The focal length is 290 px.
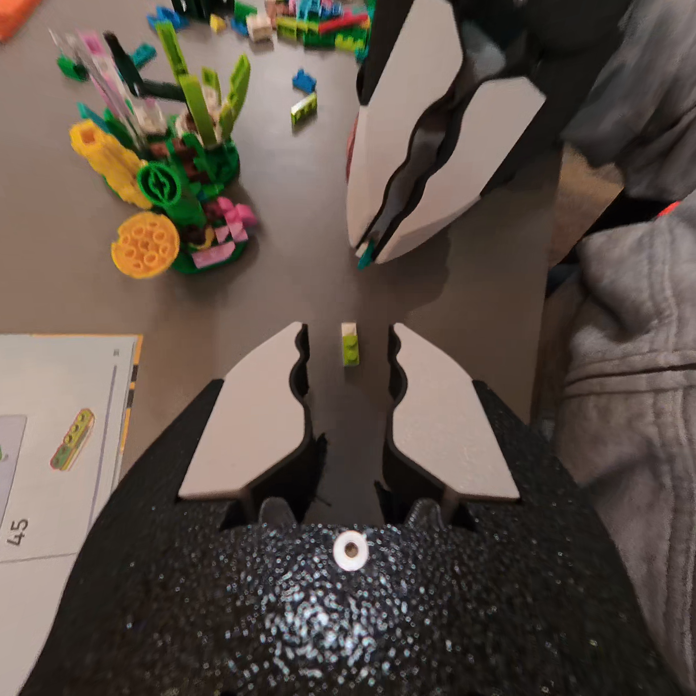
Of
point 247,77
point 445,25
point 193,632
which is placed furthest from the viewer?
point 247,77

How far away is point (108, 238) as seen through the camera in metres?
0.166

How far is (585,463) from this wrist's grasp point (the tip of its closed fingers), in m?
0.145

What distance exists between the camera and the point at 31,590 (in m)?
0.117

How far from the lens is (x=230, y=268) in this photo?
0.170 metres

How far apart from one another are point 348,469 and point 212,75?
225mm

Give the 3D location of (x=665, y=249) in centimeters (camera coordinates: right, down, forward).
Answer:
(16.8, -5.2, 15.5)

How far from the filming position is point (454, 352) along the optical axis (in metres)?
0.172

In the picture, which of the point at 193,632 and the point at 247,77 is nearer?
the point at 193,632

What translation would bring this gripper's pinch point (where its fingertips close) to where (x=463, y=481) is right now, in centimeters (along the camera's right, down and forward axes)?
(2.5, 3.9, -7.9)

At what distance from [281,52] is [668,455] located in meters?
0.343

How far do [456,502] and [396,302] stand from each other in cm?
13.1

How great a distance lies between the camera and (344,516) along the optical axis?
0.464 feet

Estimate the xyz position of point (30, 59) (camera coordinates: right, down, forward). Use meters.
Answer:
(-0.210, -0.191, 0.193)

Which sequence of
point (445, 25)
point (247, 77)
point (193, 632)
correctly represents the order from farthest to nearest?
point (247, 77) → point (445, 25) → point (193, 632)

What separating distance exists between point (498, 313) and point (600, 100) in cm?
16.8

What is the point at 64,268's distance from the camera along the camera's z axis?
15.8 cm

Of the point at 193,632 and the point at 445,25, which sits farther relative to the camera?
the point at 445,25

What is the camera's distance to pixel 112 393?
0.472ft

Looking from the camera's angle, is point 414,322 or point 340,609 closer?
point 340,609

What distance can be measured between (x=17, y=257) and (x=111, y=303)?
5.6 cm

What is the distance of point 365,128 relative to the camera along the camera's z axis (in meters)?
0.120

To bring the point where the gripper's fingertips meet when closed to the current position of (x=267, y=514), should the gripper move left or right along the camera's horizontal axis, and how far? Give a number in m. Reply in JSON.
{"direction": "left", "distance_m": 0.016}

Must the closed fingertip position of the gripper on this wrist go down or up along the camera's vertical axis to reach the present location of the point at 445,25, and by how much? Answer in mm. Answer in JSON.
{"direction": "up", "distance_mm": 110}

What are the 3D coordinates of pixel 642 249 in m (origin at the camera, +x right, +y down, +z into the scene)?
(0.173, -0.058, 0.171)

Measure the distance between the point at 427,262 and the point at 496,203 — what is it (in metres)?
0.075

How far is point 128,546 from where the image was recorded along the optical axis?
0.053 meters
